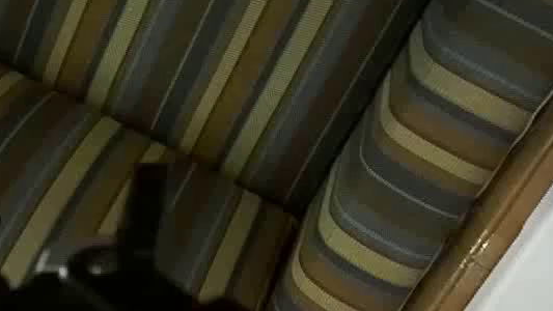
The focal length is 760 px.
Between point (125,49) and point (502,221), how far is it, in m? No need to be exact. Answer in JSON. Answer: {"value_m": 0.53}
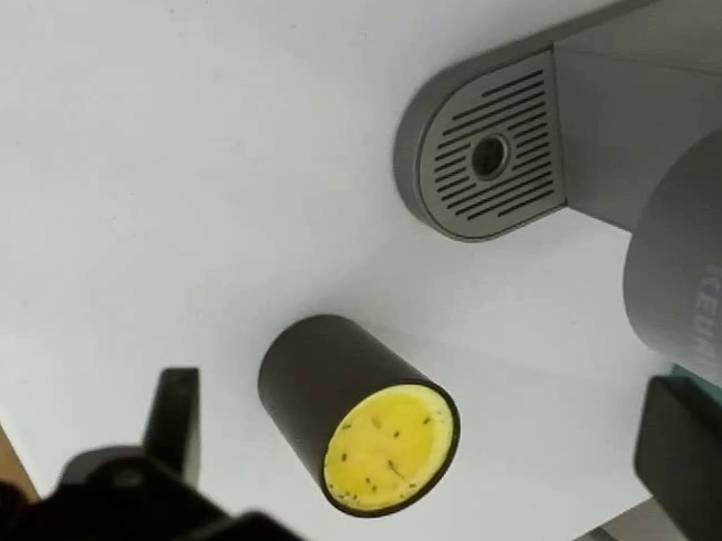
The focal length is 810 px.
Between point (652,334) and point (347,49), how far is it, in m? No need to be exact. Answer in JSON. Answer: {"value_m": 0.23}
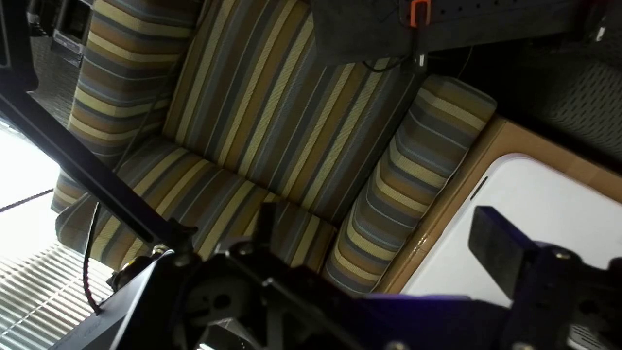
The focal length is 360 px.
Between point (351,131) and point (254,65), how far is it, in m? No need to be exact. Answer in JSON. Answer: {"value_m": 0.32}
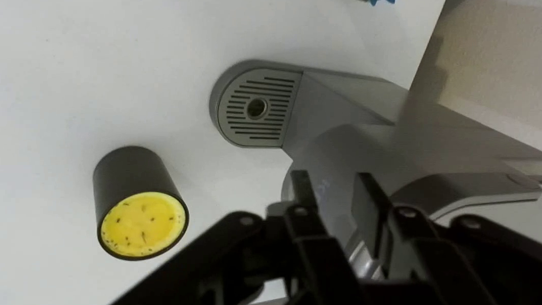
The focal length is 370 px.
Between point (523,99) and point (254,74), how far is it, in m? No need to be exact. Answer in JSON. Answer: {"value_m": 0.52}
